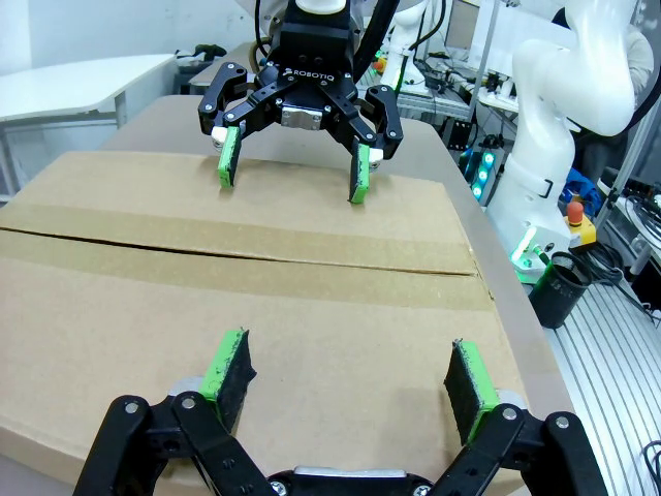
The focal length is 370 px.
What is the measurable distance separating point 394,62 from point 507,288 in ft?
4.504

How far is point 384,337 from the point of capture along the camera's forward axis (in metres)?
0.173

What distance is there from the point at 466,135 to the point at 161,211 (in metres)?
1.648

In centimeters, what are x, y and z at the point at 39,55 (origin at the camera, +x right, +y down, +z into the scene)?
(-125.9, -85.5, 109.5)

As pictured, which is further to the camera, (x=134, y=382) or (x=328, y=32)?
(x=328, y=32)

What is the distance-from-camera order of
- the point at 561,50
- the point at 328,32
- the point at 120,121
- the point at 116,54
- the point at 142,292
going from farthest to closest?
1. the point at 116,54
2. the point at 120,121
3. the point at 561,50
4. the point at 328,32
5. the point at 142,292

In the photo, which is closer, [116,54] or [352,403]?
[352,403]

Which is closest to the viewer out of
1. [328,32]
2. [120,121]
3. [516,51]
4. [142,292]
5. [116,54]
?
[142,292]

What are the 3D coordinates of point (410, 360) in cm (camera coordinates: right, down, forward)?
(3.6, 4.9, 16.4)

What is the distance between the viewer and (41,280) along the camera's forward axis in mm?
159

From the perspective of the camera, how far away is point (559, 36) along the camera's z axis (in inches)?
49.93

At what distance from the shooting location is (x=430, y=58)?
2.142 m

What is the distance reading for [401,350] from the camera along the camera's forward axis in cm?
16.7

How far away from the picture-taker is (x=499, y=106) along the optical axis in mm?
1451

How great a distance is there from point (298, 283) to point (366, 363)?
0.057 meters

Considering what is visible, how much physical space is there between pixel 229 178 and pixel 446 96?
5.112 feet

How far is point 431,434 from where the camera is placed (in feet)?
0.441

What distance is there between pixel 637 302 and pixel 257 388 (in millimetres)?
816

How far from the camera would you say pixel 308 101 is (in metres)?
0.274

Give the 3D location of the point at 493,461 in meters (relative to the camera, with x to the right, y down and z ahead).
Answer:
(0.037, 0.048, 0.072)

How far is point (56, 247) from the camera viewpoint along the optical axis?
7.07 inches

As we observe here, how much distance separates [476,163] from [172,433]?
2.173 meters

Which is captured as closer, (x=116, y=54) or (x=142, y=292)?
(x=142, y=292)
